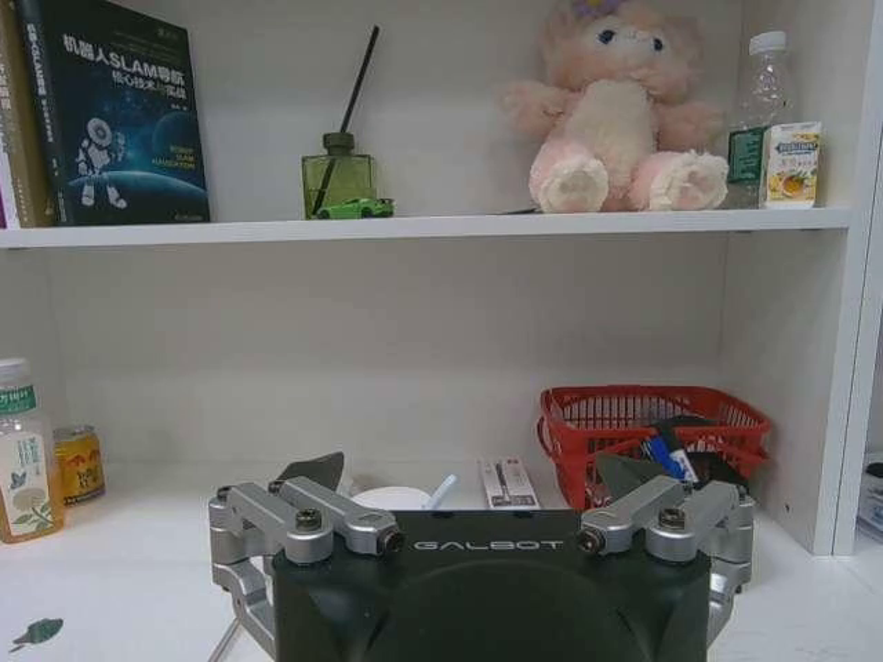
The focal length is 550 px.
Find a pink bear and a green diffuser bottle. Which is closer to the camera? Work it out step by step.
Pink bear: at (614, 120), depth: about 59.0 cm
Green diffuser bottle: at (338, 178), depth: about 69.6 cm
Compare the depths: 59.0 < 69.6
Closer to the camera: pink bear
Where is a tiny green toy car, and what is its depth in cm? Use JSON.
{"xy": [366, 207], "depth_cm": 49.2}
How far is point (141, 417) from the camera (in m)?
0.82
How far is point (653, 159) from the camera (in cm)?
56.8
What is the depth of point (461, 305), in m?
0.76
